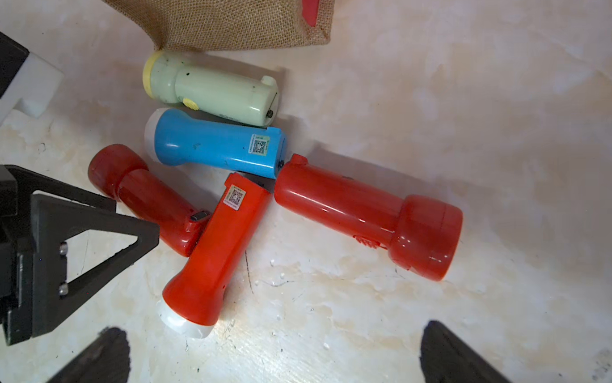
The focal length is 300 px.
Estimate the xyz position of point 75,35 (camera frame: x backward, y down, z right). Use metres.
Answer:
(-0.335, -0.181, -0.288)

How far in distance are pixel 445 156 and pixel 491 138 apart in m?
0.031

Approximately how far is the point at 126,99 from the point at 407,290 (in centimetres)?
32.2

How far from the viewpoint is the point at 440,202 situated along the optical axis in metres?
0.197

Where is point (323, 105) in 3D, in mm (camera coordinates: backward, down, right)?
(-256, -69, 14)

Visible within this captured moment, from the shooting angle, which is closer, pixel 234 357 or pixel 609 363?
pixel 609 363

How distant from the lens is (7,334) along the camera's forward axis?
0.140 metres

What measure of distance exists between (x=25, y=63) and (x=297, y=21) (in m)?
0.182

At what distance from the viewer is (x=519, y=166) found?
221 millimetres

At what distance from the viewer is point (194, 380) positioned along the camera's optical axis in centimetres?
25.5

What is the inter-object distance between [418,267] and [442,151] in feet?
0.283

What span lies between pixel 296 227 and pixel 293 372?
0.102 metres

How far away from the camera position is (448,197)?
0.750 ft

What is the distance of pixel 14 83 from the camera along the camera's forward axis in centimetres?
14.3

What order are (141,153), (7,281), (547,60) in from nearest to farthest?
(7,281) → (547,60) → (141,153)

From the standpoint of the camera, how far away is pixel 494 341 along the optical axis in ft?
0.703

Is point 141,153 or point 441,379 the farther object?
point 141,153

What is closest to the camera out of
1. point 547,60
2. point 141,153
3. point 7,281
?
point 7,281

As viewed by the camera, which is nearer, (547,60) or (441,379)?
(441,379)

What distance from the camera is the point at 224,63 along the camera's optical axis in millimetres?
281

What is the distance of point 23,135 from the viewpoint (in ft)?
1.106

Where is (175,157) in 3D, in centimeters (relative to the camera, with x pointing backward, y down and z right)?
(-24.5, -2.7, -11.2)

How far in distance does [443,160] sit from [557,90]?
83mm
